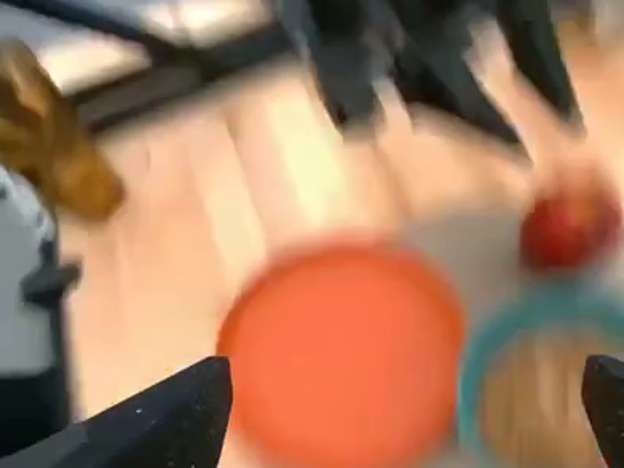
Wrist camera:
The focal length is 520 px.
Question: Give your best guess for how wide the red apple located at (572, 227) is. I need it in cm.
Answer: 6.8 centimetres

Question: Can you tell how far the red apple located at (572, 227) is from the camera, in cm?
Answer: 36.1 centimetres

